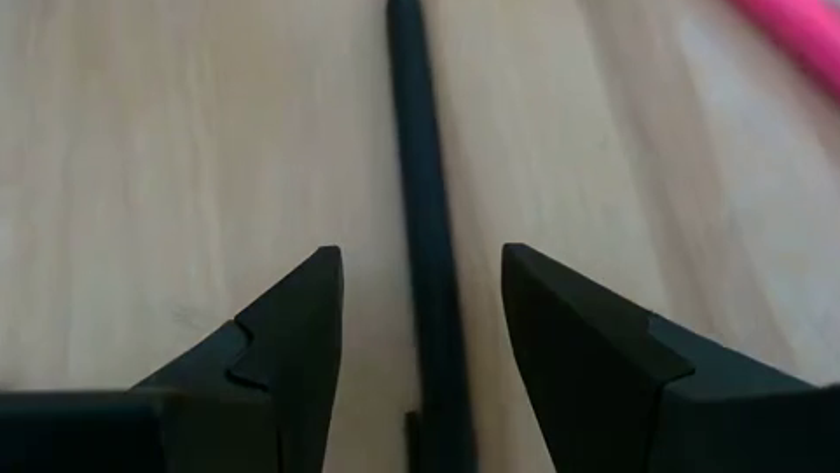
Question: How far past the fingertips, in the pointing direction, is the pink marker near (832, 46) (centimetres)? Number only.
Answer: 3.0

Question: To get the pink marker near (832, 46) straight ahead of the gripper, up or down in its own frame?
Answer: up

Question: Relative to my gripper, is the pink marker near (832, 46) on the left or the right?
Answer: right

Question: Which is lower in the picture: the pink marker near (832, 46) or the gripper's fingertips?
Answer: the gripper's fingertips

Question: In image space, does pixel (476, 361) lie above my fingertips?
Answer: no

